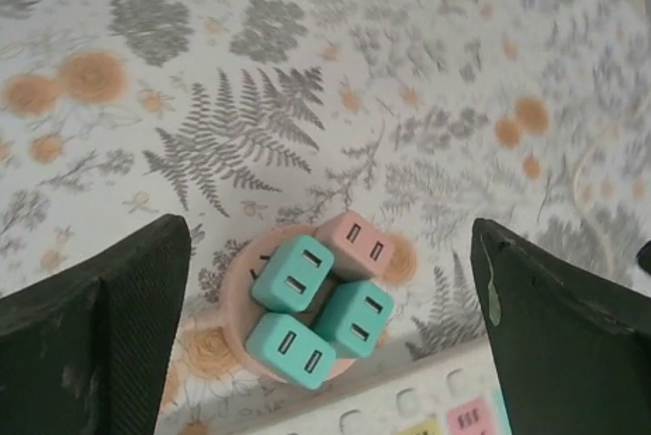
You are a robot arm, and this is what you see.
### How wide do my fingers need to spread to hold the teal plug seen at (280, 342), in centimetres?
approximately 2.7 centimetres

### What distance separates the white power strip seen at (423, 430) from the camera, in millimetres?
approximately 356 millimetres

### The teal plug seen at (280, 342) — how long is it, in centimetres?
approximately 4.8 centimetres

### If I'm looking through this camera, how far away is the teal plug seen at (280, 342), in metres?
approximately 0.294 metres

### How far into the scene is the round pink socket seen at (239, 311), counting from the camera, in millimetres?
approximately 332 millimetres

